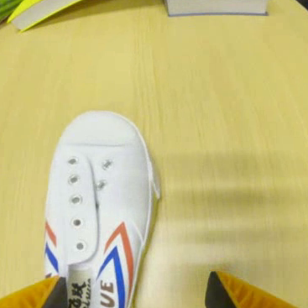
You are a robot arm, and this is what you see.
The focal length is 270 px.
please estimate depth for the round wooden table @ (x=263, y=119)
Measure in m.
0.273 m
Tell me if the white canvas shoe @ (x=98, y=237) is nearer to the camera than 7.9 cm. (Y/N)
N
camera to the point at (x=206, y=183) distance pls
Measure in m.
0.240 m
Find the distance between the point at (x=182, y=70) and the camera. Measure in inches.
12.6 in
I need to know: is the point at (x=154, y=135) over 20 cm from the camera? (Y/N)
Y
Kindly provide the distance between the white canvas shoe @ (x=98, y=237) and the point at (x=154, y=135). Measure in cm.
13.1 cm
